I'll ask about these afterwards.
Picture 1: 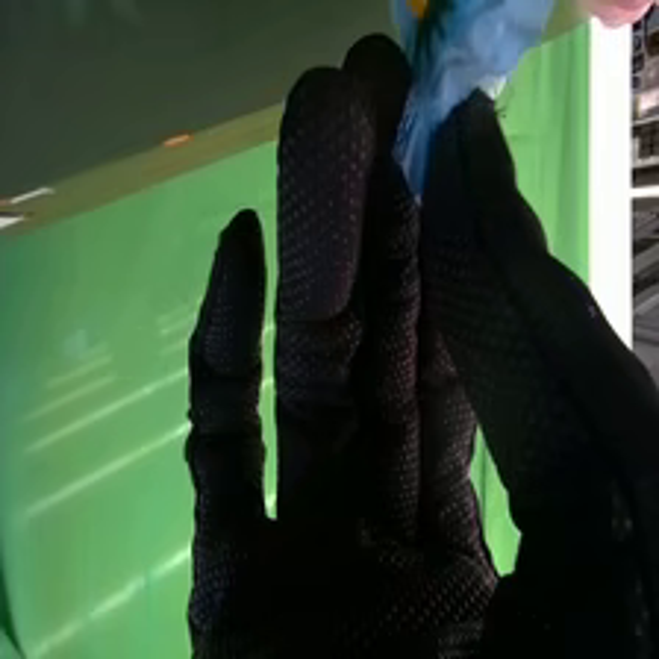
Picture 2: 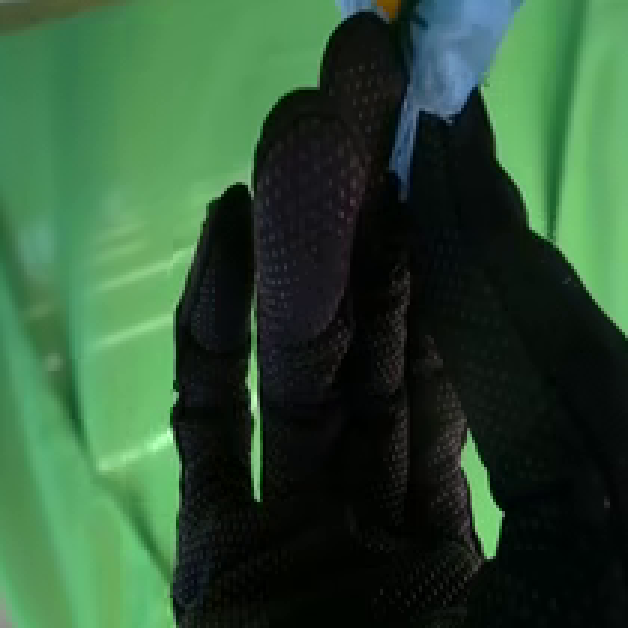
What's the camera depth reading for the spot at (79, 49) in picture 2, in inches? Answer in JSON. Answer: {"result_in": 13.6}
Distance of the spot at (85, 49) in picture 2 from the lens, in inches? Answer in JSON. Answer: {"result_in": 13.6}
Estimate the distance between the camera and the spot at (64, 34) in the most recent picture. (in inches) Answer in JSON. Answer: {"result_in": 13.2}
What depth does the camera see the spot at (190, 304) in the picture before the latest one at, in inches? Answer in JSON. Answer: {"result_in": 16.7}
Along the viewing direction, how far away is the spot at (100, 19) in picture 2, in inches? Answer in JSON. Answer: {"result_in": 13.5}
